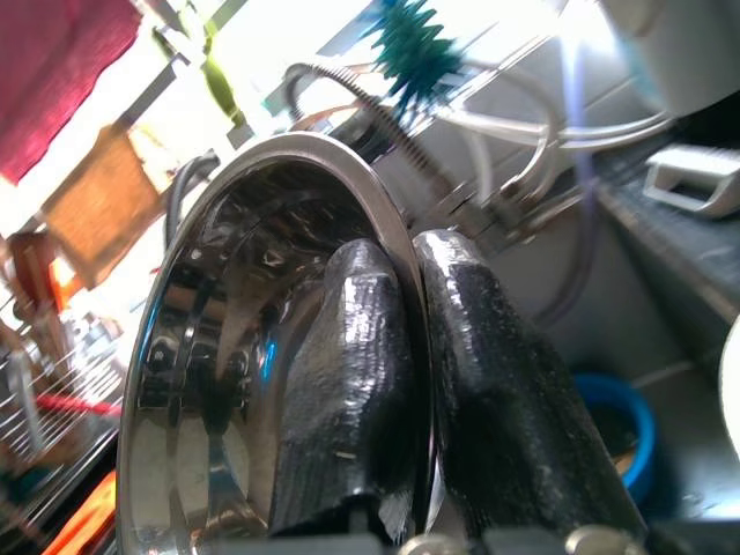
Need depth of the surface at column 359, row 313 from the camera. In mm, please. 66
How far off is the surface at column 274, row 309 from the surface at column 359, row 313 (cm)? 12.5
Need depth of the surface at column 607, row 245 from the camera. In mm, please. 416
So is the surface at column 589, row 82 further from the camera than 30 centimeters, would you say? yes
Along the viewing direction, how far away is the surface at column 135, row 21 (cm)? 49.4
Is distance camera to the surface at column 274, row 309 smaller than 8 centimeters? no
